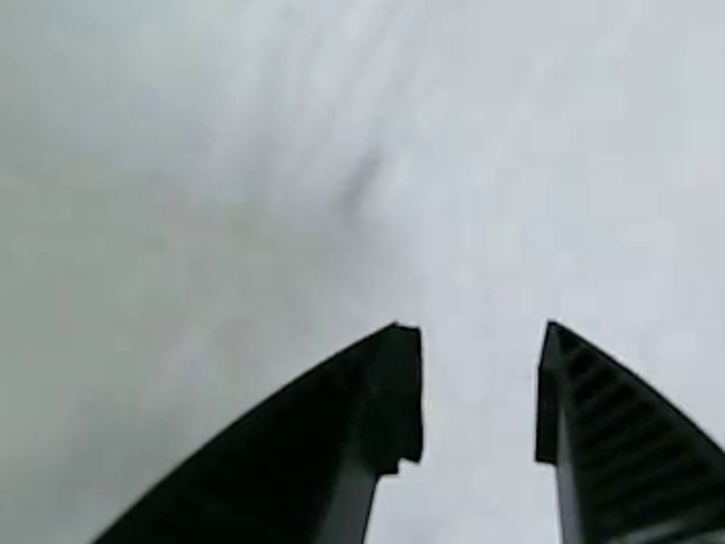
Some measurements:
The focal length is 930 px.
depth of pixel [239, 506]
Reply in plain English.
Pixel [239, 506] sits 4.0 in from the camera.

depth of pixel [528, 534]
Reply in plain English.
Pixel [528, 534] sits 6.7 in from the camera.

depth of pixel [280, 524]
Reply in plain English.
Pixel [280, 524] sits 3.8 in from the camera.

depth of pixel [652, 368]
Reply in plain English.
Pixel [652, 368] sits 6.9 in from the camera.

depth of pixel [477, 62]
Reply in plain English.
Pixel [477, 62] sits 7.4 in from the camera.

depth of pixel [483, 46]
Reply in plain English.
Pixel [483, 46] sits 7.4 in from the camera.

